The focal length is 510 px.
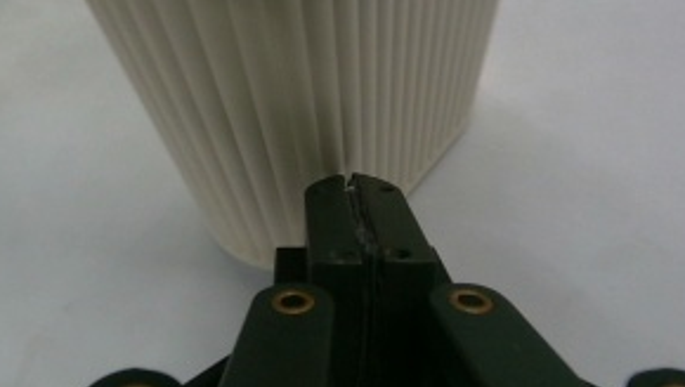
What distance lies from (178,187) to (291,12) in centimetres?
9.4

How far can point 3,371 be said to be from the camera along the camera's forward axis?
12.9cm

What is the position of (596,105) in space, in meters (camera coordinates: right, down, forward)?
(0.080, -0.028, 0.168)

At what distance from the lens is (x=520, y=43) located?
0.183m

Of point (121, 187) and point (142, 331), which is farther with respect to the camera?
point (121, 187)

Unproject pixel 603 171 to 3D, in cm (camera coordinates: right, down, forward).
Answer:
(7.6, -0.7, 15.5)

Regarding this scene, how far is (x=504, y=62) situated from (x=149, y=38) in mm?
130

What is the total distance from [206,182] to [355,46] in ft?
0.157

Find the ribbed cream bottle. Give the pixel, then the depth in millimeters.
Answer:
[301,48], 85 millimeters

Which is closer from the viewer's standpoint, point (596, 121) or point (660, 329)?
point (660, 329)

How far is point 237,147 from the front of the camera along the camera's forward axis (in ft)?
0.336

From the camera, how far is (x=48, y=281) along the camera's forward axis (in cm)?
14.2

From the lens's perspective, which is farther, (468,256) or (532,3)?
(532,3)

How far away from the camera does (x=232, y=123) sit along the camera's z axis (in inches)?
3.80

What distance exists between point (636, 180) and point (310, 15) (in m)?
0.117

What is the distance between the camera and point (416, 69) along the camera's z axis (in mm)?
115

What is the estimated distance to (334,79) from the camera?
0.093 m

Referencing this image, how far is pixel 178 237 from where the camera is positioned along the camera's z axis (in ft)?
0.489
